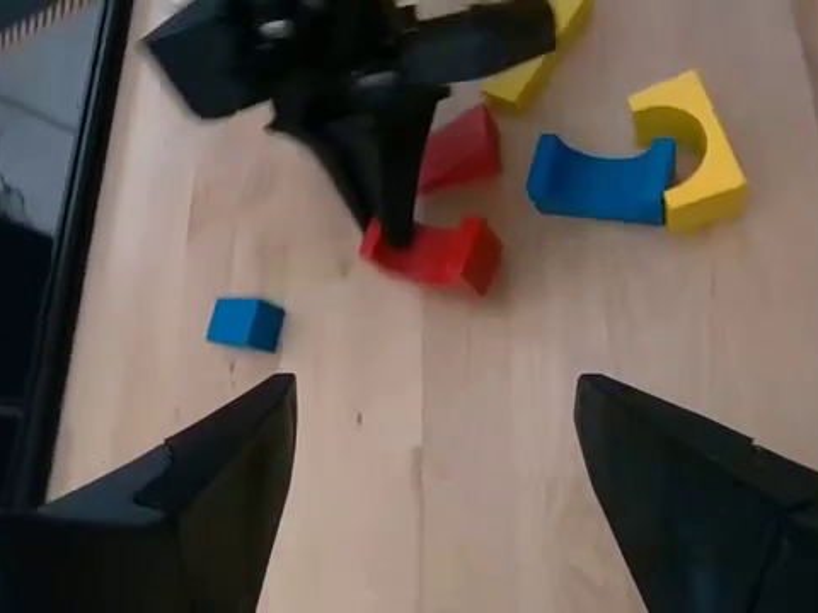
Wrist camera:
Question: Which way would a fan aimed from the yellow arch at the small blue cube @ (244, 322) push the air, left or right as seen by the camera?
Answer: Left.

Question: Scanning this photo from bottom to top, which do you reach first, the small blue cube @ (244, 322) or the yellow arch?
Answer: The small blue cube.

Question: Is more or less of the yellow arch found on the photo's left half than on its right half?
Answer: Less.

